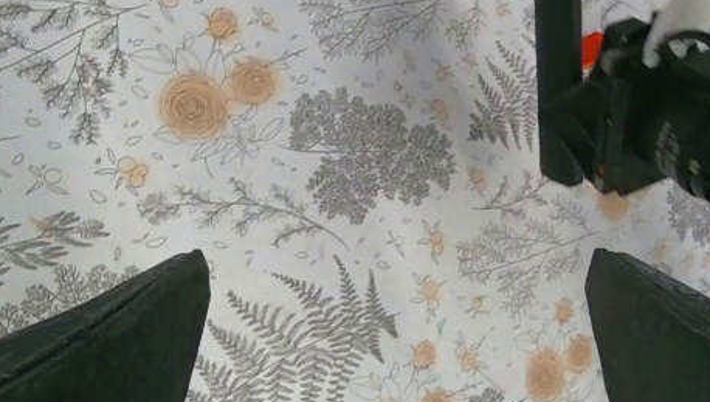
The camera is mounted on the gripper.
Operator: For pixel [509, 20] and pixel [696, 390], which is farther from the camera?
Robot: Pixel [509, 20].
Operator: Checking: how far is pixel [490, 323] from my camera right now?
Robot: About 48.6 centimetres.
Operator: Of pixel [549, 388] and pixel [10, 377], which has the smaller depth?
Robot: Pixel [10, 377].
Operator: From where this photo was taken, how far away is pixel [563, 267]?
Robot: About 52.8 centimetres.
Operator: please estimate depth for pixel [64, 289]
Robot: About 35.3 centimetres.
